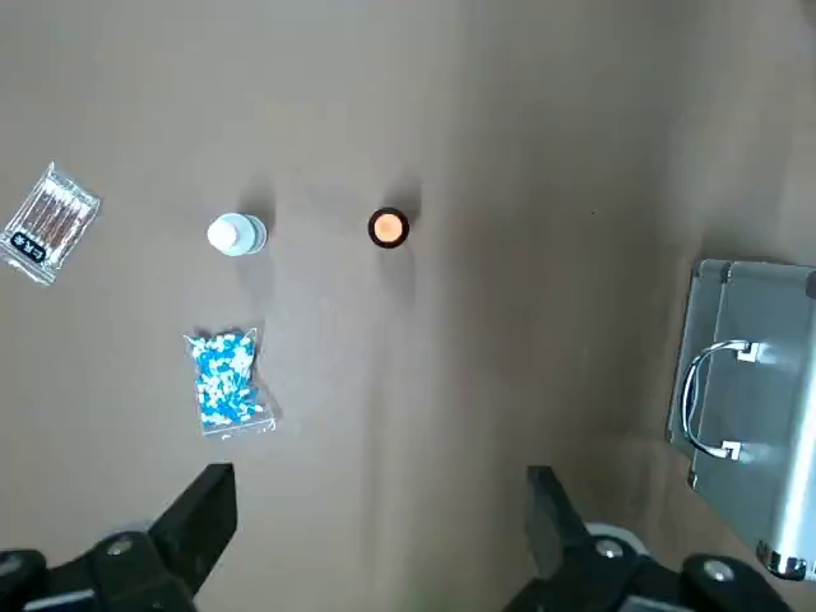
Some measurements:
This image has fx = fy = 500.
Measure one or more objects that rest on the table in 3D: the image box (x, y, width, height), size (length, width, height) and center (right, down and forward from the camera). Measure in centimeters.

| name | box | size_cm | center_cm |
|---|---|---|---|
| white bottle | [207, 213, 59, 43] | [4.1, 3.7, 10.0] | [-18.4, -8.0, 54.8] |
| bag of blue-white capsules | [185, 328, 90, 111] | [13.3, 9.1, 1.7] | [-22.1, 9.8, 61.4] |

